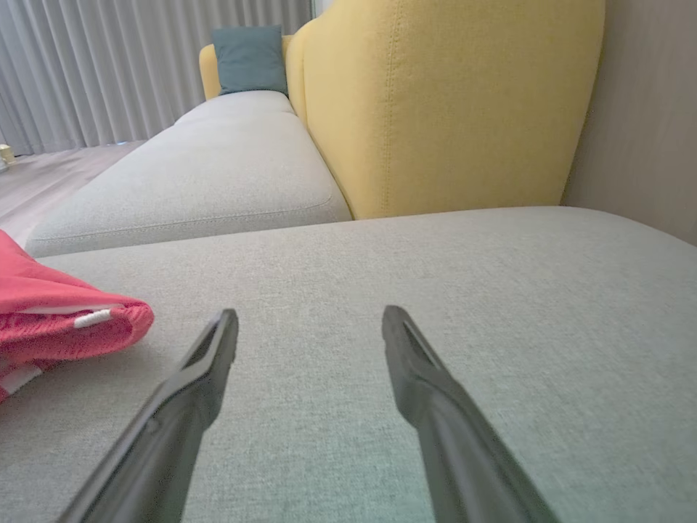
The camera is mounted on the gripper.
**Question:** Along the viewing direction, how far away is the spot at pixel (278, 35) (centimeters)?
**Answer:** 246.6 centimeters

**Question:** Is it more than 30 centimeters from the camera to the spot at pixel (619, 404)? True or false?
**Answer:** False

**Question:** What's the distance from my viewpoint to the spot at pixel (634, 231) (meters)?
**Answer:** 0.393 meters

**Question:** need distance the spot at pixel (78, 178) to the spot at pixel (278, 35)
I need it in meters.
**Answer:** 1.640 meters

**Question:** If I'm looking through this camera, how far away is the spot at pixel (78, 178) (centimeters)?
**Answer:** 217.6 centimeters

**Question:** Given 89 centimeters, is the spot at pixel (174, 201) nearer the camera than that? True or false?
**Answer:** True

